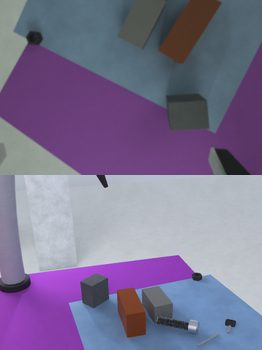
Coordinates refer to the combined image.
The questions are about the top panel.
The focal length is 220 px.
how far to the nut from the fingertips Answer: 38.3 cm
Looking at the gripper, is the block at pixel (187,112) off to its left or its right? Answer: right
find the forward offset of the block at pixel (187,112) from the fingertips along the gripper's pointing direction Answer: 20.6 cm
